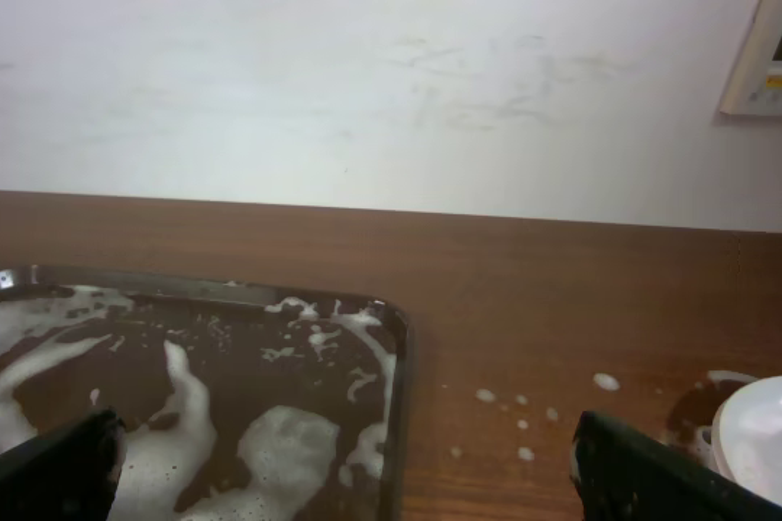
Question: Is the separation between the wide tray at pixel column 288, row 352 and the tool tip below 60 cm? True or false?
Answer: True

